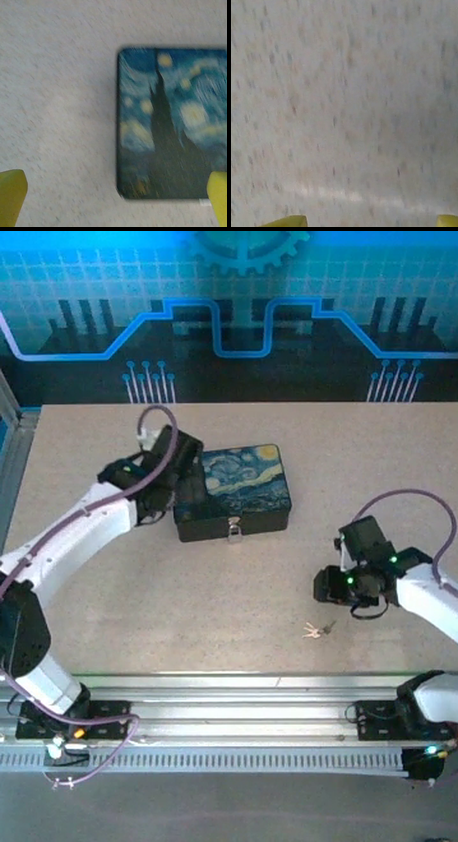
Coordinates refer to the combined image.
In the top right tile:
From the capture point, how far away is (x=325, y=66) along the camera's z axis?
0.141 metres

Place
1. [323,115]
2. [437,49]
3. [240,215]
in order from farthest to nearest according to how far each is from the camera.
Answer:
[240,215] → [323,115] → [437,49]

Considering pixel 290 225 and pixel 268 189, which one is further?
pixel 268 189

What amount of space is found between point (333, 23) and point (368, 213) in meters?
0.091

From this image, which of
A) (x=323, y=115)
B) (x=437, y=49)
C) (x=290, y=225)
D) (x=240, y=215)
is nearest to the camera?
(x=290, y=225)

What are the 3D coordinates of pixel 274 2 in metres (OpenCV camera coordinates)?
(-0.033, -0.053, 0.146)

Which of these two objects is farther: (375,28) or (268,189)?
(268,189)

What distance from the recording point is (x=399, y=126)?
132 mm

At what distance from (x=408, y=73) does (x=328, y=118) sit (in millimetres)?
44

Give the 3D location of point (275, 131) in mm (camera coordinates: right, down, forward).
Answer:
(-35, 9, 158)

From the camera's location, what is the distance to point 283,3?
14.4 centimetres

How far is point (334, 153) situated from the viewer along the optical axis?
147 millimetres

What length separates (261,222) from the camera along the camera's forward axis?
0.172 metres

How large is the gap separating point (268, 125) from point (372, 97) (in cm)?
5.9

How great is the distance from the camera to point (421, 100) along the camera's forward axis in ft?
0.415

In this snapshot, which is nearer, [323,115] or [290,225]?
[290,225]

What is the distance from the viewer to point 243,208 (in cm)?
17.5

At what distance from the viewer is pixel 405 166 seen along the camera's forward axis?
5.28 inches

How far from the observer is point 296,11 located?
0.143 m

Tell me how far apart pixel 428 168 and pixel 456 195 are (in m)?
0.017

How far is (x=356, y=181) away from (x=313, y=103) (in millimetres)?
43

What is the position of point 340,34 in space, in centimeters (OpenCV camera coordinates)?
(-0.2, -3.5, 13.6)

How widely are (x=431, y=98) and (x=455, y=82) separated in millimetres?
12
